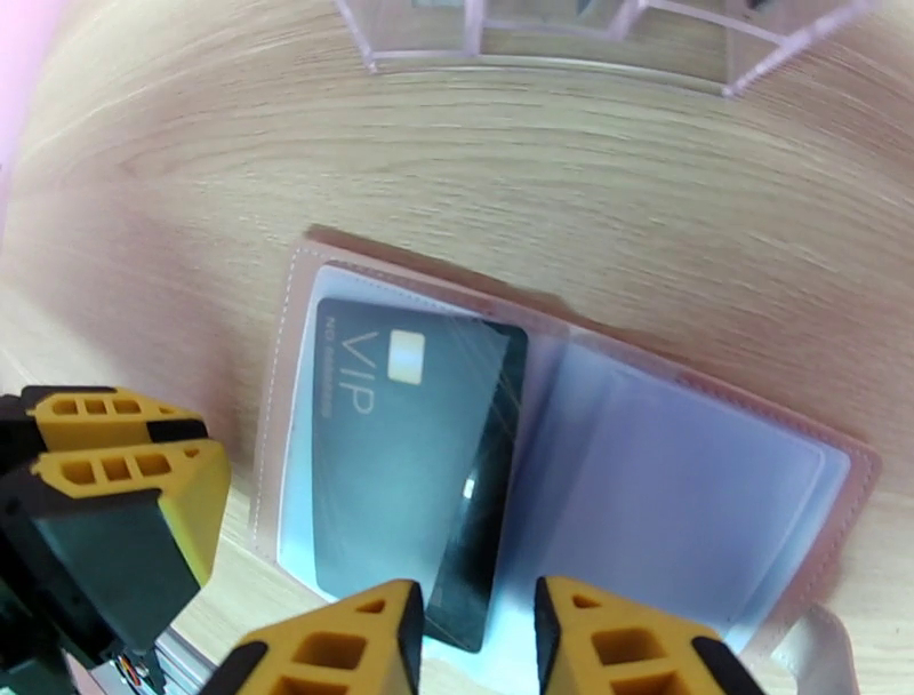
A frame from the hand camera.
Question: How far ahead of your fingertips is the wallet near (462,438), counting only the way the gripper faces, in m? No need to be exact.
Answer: 0.03

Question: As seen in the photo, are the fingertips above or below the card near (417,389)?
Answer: Below.

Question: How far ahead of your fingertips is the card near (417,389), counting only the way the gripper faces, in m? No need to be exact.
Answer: 0.04

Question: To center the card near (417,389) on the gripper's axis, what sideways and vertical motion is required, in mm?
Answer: left by 15, up by 29

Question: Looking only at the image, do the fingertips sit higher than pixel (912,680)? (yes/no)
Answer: Yes.

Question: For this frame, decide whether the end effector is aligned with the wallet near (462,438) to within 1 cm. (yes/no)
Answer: No.

